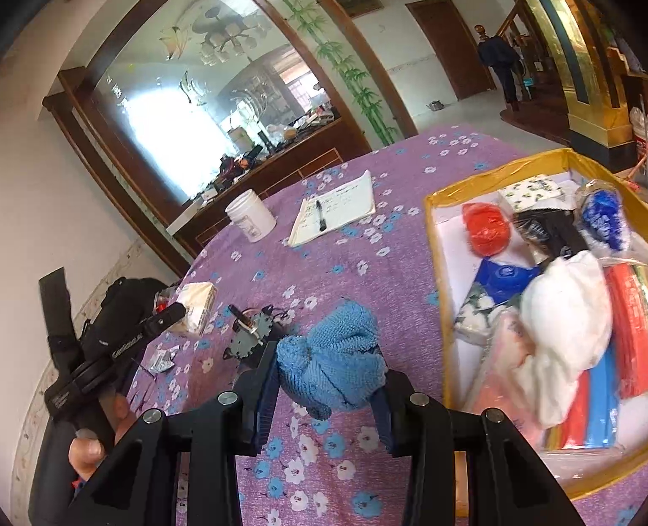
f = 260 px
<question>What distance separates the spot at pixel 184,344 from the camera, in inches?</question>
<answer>About 17.4in.</answer>
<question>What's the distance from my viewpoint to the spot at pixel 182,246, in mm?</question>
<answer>About 1535mm.</answer>
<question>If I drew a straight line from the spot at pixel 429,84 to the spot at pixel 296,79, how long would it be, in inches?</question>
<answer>About 148.0in.</answer>
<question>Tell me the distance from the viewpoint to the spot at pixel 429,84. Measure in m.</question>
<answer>About 3.438m.</answer>
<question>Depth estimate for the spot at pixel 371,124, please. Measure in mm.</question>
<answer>About 1211mm.</answer>
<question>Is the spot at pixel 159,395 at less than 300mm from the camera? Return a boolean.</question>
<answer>False</answer>
